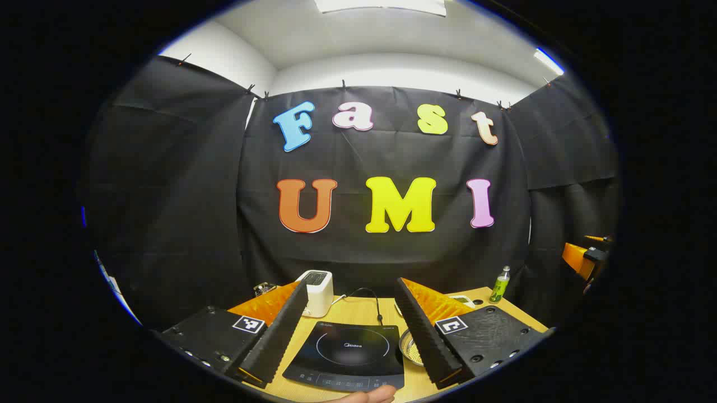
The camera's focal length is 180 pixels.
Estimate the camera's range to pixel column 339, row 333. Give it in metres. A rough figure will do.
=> It's about 0.41 m away.
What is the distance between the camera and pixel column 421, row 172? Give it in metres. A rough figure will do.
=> Around 0.90 m.
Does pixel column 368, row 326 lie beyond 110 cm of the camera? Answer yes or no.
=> no
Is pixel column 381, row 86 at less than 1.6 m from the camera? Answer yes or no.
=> yes
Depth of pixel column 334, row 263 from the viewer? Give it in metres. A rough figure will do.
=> It's roughly 0.86 m from the lens.
